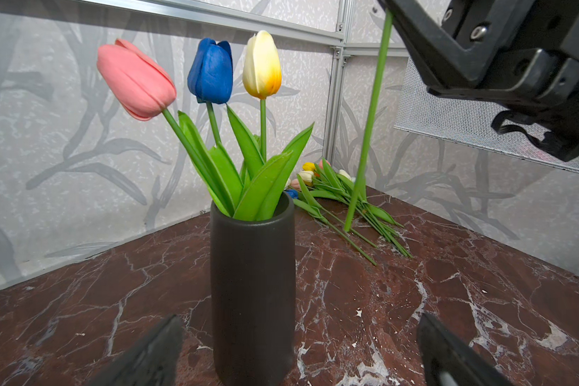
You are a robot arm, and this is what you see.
### Pick the item nearer the photo's left edge: the pink tulip at column 141, row 84 or the black vase?
the pink tulip

### Wedging a spacer between the pink tulip at column 141, row 84 and the leaf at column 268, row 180, should it be placed just right or left of the pink tulip at column 141, row 84 in the image?
right

